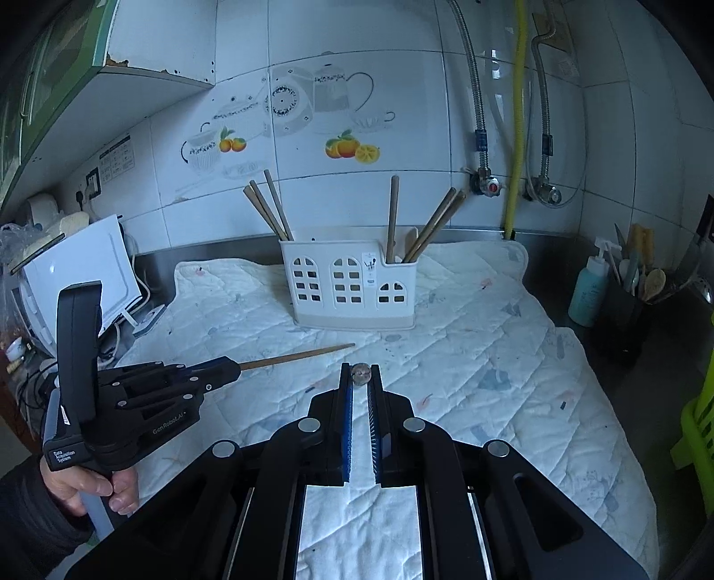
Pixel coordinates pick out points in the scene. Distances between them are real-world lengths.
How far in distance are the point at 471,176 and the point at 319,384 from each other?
0.44m

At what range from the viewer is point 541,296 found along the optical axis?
1.536 feet

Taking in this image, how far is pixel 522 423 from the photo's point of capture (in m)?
0.23

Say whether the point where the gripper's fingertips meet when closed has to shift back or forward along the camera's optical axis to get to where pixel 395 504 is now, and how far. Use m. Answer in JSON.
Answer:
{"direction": "forward", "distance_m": 0.056}

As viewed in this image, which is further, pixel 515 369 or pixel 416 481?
pixel 515 369

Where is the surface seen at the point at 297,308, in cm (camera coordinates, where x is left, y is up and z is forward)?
(9.2, -0.8, 42.5)

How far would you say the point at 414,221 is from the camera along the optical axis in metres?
0.51

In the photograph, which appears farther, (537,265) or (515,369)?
(537,265)

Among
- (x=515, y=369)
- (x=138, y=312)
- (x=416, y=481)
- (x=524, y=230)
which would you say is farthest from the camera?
(x=138, y=312)

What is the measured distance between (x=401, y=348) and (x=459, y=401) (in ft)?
0.38

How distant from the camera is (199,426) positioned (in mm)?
261

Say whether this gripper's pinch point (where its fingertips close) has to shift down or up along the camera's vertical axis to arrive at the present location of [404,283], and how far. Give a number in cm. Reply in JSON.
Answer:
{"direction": "up", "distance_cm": 6.5}

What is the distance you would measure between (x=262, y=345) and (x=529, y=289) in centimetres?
52.1

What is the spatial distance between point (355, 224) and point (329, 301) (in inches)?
7.66

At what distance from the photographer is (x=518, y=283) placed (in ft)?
1.64

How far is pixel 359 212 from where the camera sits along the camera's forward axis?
50.7 centimetres

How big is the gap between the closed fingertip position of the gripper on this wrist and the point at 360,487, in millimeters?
147

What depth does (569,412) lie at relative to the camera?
22.9 cm

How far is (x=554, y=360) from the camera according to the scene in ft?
0.98

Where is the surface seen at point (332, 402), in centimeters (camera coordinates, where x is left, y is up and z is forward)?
(0.8, -3.5, 9.1)

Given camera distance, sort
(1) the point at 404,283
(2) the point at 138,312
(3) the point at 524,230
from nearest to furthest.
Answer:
(1) the point at 404,283 < (3) the point at 524,230 < (2) the point at 138,312

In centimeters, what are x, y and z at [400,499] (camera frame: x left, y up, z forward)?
(-3.8, -16.8, 19.0)

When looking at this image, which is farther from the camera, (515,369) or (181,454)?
(515,369)

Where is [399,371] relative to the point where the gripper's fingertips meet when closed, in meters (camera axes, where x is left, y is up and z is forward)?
(-0.053, -0.048, 0.203)

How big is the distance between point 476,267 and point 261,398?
1.444 ft

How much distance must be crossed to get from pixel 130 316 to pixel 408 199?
659 mm

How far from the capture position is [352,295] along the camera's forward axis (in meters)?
0.39
